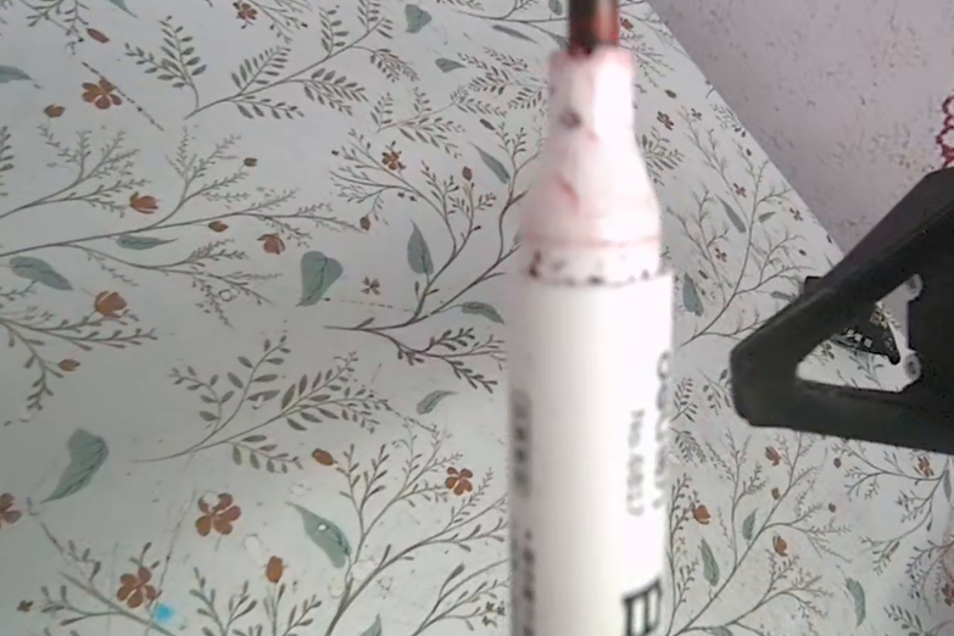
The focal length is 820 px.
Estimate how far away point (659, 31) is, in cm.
72.5
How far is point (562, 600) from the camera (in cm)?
7.8
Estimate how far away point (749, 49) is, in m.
0.76
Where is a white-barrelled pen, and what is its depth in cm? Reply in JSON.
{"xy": [590, 324], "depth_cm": 7.3}
